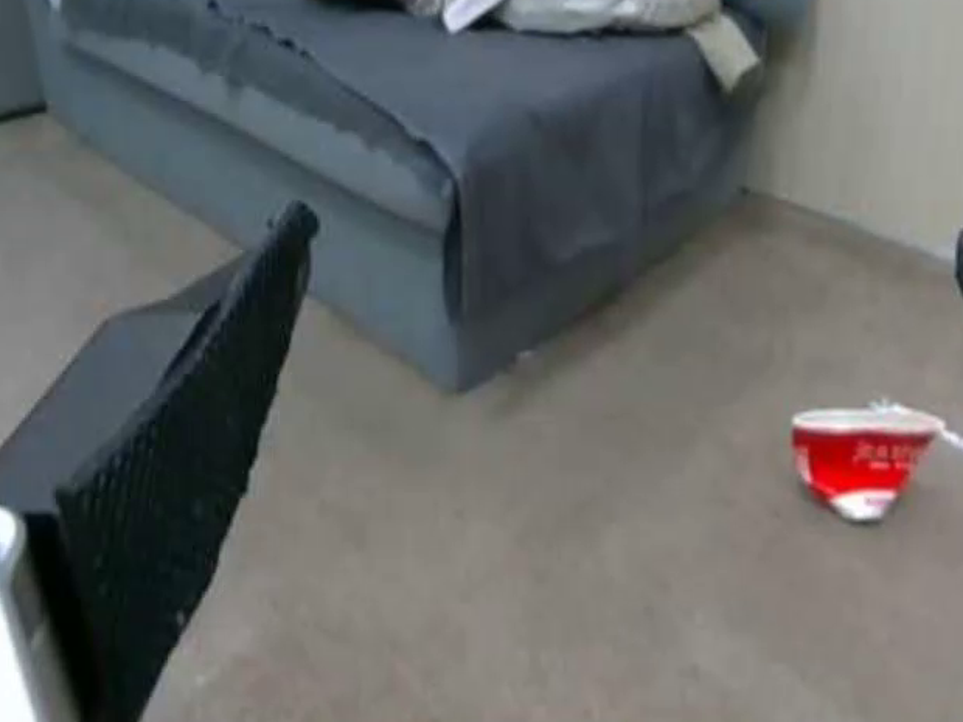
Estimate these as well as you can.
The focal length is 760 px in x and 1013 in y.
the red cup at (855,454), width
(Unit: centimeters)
12.1 centimeters
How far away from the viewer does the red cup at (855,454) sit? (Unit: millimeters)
793 millimeters
